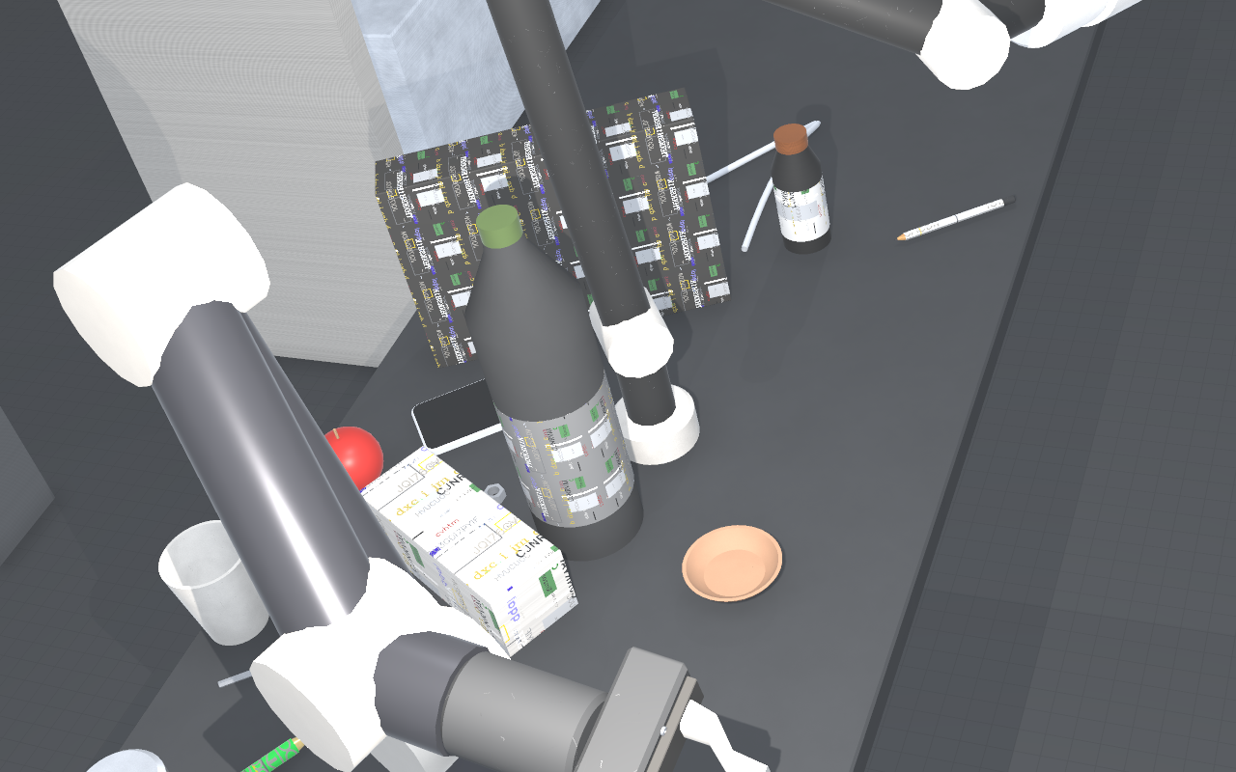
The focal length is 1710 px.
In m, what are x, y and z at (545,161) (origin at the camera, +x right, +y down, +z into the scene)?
(-0.053, -0.164, 1.249)

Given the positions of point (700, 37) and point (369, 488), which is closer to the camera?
point (369, 488)

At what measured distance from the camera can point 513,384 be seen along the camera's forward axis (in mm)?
1242

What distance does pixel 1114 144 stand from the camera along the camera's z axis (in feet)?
9.331

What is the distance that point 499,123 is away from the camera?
3213 millimetres

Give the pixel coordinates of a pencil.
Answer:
(957,218)

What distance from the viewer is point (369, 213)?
254.9 cm

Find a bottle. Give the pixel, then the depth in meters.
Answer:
[800, 192], 1.552 meters

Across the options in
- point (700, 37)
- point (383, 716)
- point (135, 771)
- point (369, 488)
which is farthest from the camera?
point (700, 37)

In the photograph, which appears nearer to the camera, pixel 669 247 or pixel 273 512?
pixel 273 512

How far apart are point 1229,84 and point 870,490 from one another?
6.092 feet

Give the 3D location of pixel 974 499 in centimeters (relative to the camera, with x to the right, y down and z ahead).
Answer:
(48.5, 15.4, 232.1)

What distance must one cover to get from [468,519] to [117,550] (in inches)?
56.23

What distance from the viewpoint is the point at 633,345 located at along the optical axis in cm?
134.5

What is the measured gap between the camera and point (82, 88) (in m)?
3.750

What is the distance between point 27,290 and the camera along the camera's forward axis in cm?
318.9

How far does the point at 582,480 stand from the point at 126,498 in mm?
1573

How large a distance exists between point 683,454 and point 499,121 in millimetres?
1892

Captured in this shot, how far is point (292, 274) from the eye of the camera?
8.900 feet
